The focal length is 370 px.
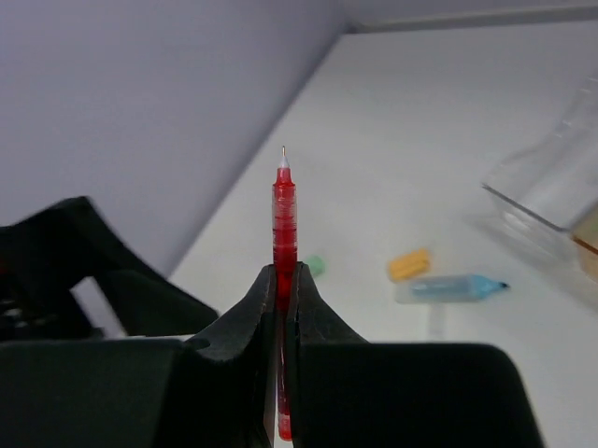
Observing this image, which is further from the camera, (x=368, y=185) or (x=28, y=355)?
(x=368, y=185)

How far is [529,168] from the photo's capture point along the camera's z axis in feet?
1.21

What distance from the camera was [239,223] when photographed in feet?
2.00

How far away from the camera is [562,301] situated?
30.0 centimetres

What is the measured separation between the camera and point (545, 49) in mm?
425

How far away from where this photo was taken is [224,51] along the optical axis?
0.61m

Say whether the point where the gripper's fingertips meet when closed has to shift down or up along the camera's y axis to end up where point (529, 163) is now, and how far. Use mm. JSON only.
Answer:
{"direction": "up", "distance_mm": 83}

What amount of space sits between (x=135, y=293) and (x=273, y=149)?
1.534 ft

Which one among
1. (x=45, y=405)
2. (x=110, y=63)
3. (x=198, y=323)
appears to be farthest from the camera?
(x=110, y=63)

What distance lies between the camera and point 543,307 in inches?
12.02

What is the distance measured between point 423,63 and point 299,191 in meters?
0.26

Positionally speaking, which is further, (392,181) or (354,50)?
(354,50)

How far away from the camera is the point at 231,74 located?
2.081 ft

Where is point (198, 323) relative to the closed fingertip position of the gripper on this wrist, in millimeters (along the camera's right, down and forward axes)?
(-57, 40, 77)

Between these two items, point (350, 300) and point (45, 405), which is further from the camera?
point (350, 300)

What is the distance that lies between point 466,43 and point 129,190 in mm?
555

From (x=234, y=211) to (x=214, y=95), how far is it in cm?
20.2

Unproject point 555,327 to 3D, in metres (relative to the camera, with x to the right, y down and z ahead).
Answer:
(0.205, 0.081, 0.294)

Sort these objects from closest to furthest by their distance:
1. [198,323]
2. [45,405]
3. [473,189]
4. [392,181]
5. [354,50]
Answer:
[45,405] → [198,323] → [473,189] → [392,181] → [354,50]

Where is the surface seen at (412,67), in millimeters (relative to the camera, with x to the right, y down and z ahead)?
(166, -236, 544)

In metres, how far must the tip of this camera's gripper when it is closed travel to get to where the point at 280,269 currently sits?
0.01

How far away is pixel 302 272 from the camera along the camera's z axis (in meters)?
0.13

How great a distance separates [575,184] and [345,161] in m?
0.28

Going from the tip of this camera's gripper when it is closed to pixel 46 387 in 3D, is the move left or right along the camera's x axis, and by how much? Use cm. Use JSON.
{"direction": "left", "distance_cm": 1.7}

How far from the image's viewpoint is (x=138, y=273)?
22.4cm

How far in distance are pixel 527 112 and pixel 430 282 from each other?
22.0 centimetres

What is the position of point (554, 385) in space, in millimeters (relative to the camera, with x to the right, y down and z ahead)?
(193, 120, 277)
